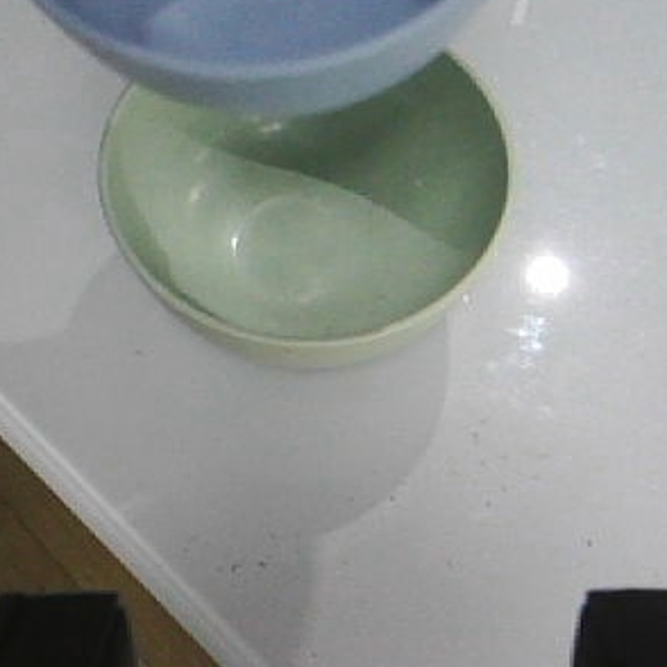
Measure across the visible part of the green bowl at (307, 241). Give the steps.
True size: about 12.1 cm
Edges: (117, 237), (505, 200)
Apparent size = sqrt((505 - 117)^2 + (237 - 200)^2) = 390 px
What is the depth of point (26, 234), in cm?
41.2
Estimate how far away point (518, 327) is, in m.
0.400
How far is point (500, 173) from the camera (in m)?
0.353
